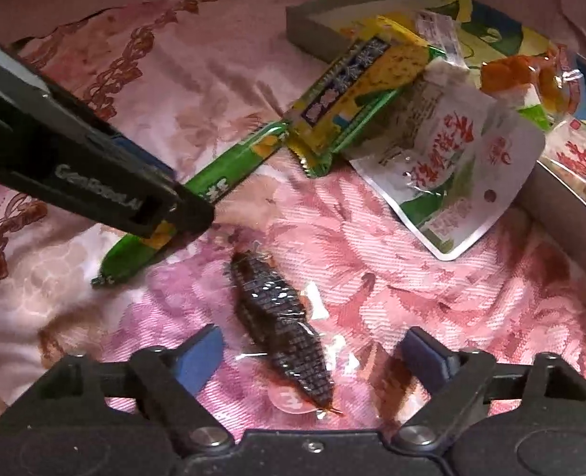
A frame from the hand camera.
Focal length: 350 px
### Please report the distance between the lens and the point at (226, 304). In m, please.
about 0.159 meters

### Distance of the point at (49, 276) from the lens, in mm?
about 166 millimeters

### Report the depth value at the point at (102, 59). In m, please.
about 0.296 meters

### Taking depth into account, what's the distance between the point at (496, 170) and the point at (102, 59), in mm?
about 365 millimeters

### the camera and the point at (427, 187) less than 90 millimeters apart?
nope

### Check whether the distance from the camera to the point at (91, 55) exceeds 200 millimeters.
yep

